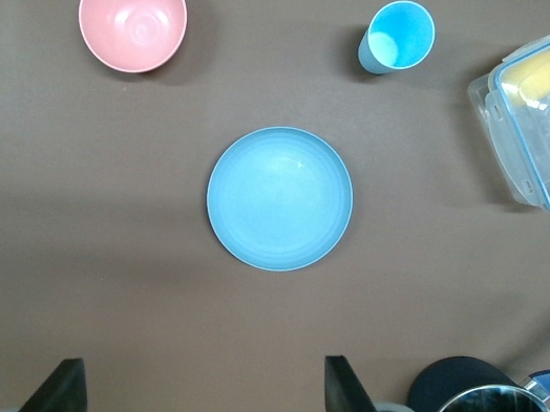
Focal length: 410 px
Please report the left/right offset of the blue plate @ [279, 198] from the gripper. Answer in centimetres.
From here, 8.0 centimetres right.
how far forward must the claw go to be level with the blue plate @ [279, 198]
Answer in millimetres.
Around 422 millimetres forward.
